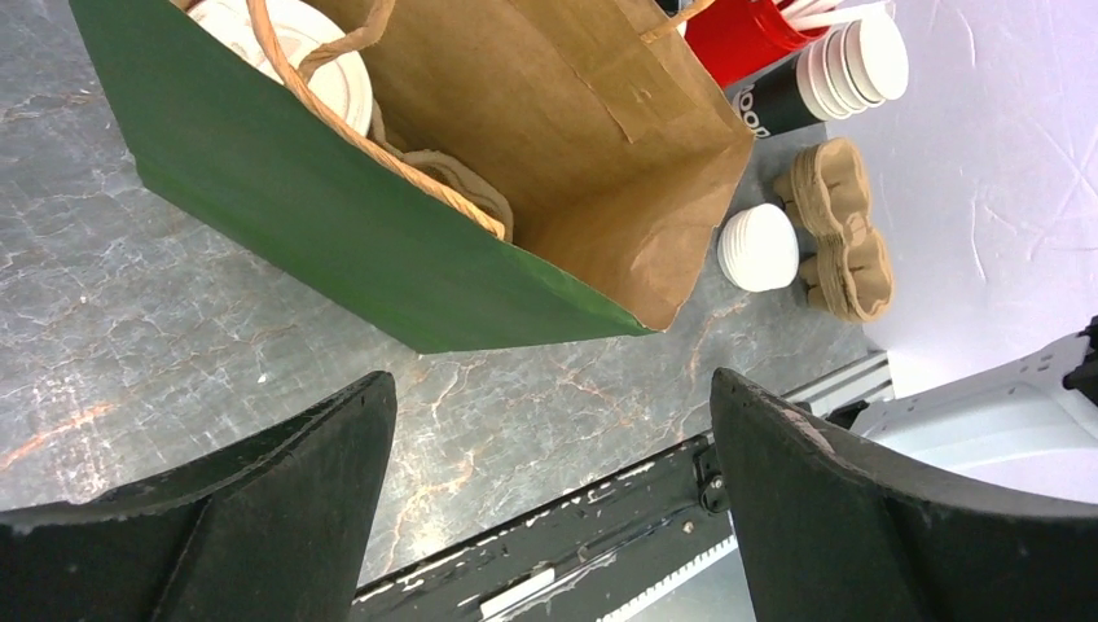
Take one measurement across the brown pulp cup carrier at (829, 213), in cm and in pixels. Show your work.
Real size ≈ 20.6 cm
Edges: (811, 148), (861, 321)
Size in the image = sqrt((861 - 811)^2 + (321 - 148)^2) = 180 px
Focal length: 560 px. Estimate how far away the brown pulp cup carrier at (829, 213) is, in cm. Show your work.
Distance from the camera = focal length * real size / size in the image = 560 * 20.6 / 180 = 64.1 cm
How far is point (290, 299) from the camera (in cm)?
38.6
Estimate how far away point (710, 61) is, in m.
0.532
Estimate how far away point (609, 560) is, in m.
0.508
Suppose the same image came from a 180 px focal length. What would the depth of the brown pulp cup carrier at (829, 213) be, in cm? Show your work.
Distance from the camera = focal length * real size / size in the image = 180 * 20.6 / 180 = 20.6 cm
